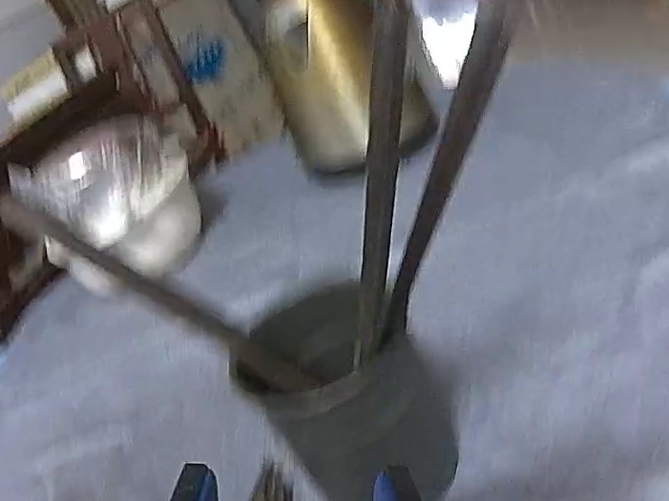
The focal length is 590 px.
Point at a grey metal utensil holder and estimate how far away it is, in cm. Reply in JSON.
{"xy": [377, 416], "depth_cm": 23.0}
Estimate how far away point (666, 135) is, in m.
0.407
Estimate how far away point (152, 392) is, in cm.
45.8
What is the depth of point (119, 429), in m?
0.439
